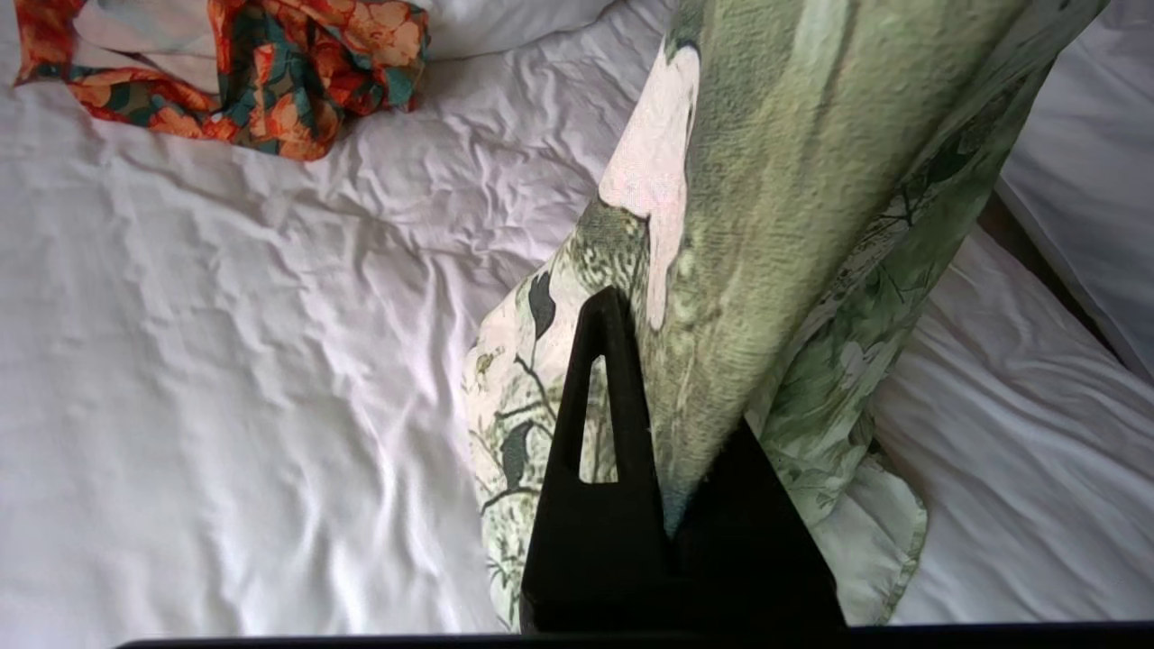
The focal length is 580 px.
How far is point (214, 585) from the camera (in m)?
0.424
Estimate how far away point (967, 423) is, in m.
0.583
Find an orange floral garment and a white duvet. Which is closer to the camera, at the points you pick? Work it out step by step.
Orange floral garment: at (318, 57), depth ≈ 63.6 cm
White duvet: at (250, 294), depth ≈ 56.0 cm
Compare the depths: 56.0 < 63.6
Answer: white duvet
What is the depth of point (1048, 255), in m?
1.141
